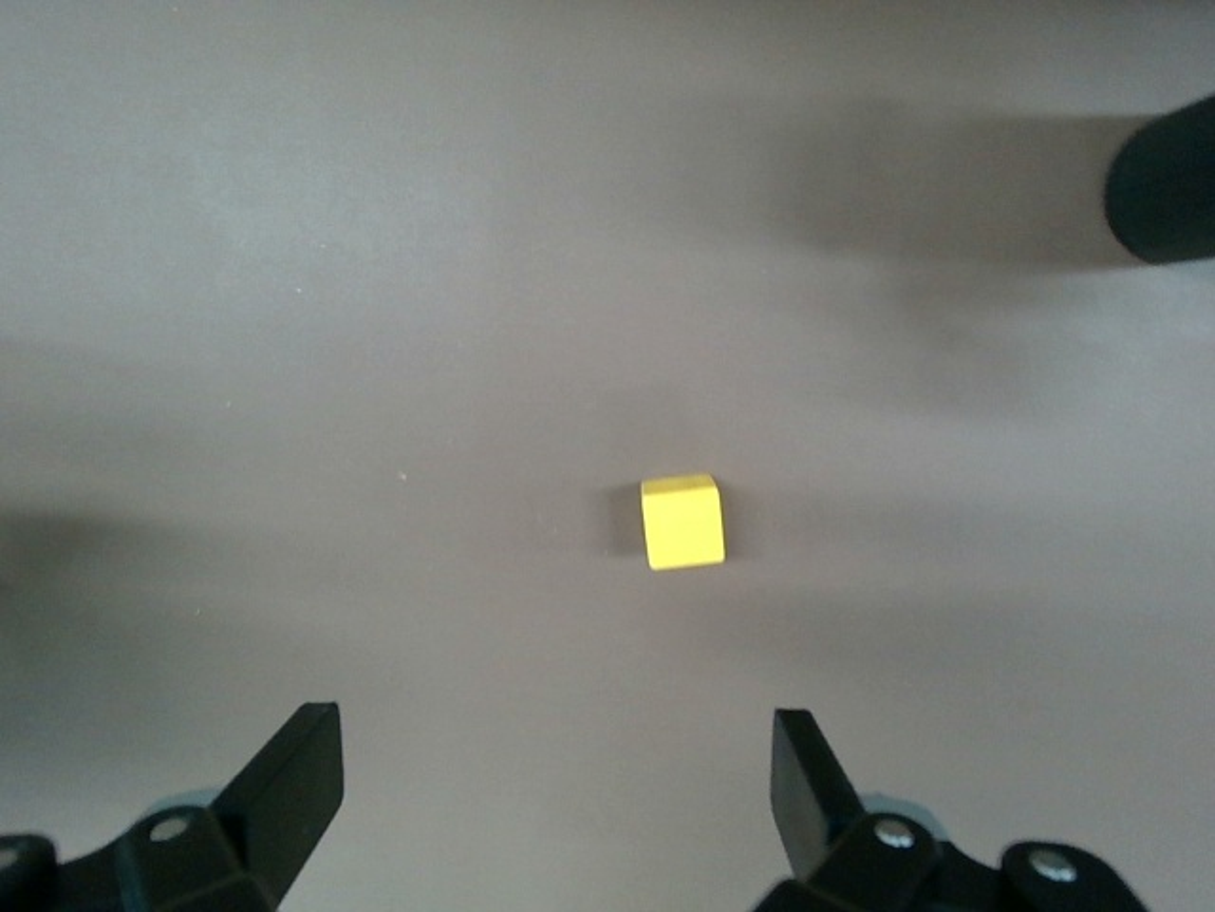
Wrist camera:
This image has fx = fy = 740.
Would the block go between two walls 8cm apart?
A) No
B) Yes
B) Yes
Say the depth of the block.
A) 47.2cm
B) 24.4cm
A) 47.2cm
